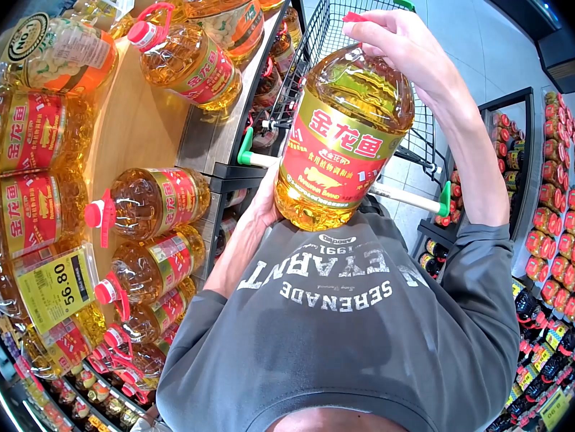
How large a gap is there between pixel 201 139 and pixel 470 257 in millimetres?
667

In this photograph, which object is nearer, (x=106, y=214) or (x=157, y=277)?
(x=106, y=214)

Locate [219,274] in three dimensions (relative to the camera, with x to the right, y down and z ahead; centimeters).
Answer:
(-12.8, 11.0, 39.2)

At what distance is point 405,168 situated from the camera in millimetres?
1286

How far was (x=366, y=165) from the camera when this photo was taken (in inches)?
10.31

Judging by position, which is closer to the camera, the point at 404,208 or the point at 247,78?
the point at 247,78

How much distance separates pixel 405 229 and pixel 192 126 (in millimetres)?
1377

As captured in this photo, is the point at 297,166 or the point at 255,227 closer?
the point at 297,166

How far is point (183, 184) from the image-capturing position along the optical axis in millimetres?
464

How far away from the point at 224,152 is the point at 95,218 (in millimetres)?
383

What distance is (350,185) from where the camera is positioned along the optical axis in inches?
11.34

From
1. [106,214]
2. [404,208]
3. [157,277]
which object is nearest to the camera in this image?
[106,214]

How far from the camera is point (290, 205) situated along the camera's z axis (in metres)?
0.379

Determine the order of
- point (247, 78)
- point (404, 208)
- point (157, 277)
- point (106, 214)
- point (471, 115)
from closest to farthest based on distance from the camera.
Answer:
point (471, 115) < point (106, 214) < point (157, 277) < point (247, 78) < point (404, 208)

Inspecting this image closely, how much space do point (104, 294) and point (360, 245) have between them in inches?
18.53

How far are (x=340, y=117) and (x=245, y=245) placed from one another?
0.281 m

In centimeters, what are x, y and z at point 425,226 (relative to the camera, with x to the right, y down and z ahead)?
(91.2, 6.5, 125.1)

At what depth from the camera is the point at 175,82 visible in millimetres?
339

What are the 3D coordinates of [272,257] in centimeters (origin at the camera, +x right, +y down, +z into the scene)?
(-2.4, 6.5, 33.7)

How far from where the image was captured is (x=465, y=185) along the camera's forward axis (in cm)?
20.3

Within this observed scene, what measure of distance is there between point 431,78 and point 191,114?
63.8cm

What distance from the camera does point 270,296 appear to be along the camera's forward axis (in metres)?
0.230

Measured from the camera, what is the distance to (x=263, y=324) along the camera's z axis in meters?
0.193
